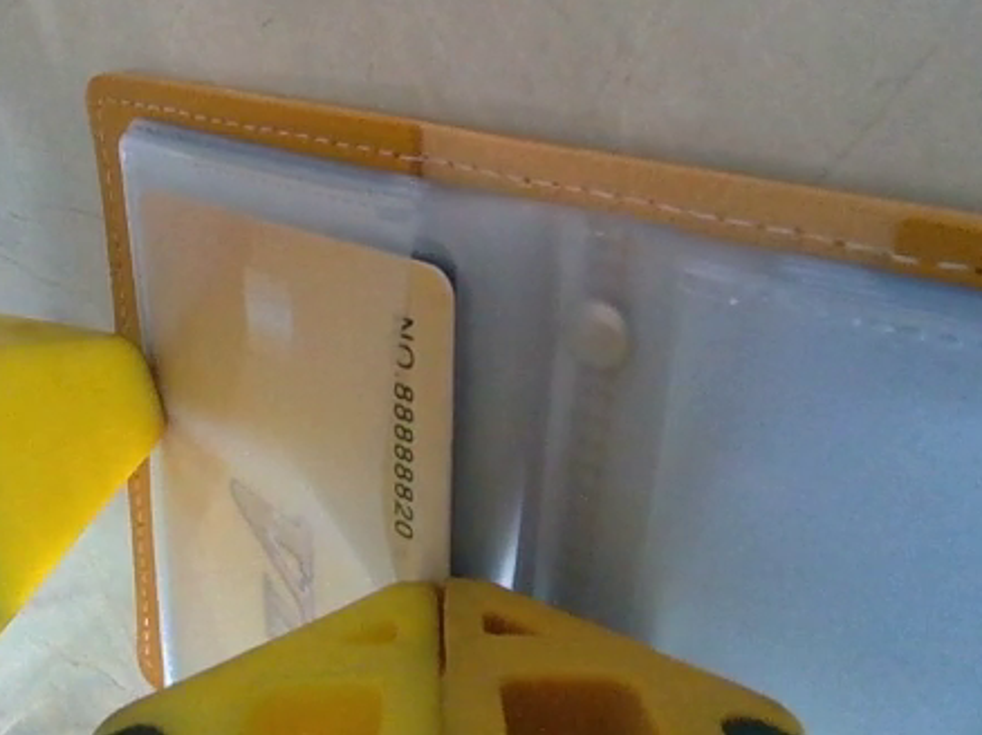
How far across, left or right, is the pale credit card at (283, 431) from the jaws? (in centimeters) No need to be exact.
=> left 2 centimeters
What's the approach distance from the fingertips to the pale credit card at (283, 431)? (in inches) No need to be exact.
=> 1 inch
